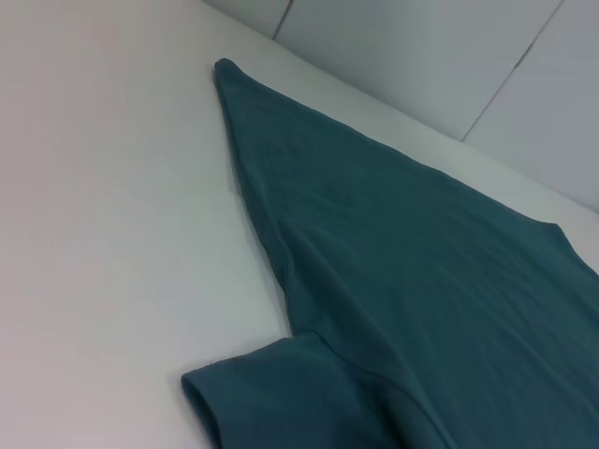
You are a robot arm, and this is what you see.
Prompt: does the point at (209, 65) sit closer to the lens than the point at (395, 394) does
(A) Yes
(B) No
Response: B

Prompt: Not the pixel distance, the real one: how far is the point at (290, 416) from the point at (312, 391)?
(A) 1 inch
(B) 2 inches
Response: A

Prompt: Please report the distance between the lens and the point at (312, 391).
(A) 3 inches
(B) 7 inches
(C) 10 inches
(D) 4 inches
Response: C

